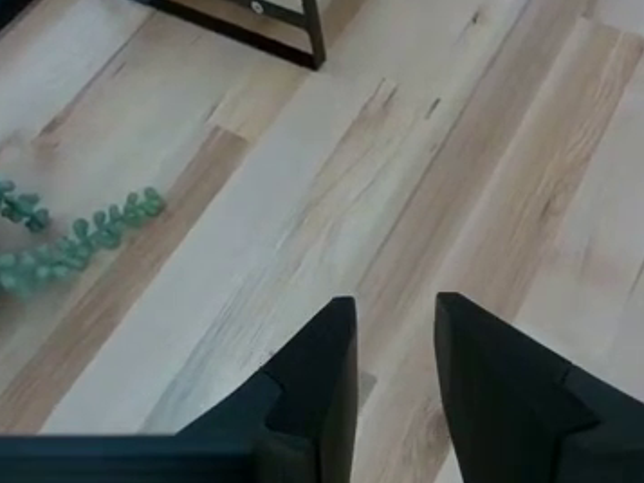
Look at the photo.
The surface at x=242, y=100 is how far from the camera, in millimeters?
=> Estimated at 366 millimeters.
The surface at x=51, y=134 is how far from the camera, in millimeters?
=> Estimated at 374 millimeters.
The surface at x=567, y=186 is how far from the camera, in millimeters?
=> Estimated at 312 millimeters.
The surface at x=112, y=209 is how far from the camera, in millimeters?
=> Estimated at 329 millimeters.
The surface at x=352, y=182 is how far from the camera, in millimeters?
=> Estimated at 331 millimeters.
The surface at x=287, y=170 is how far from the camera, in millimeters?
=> Estimated at 340 millimeters.
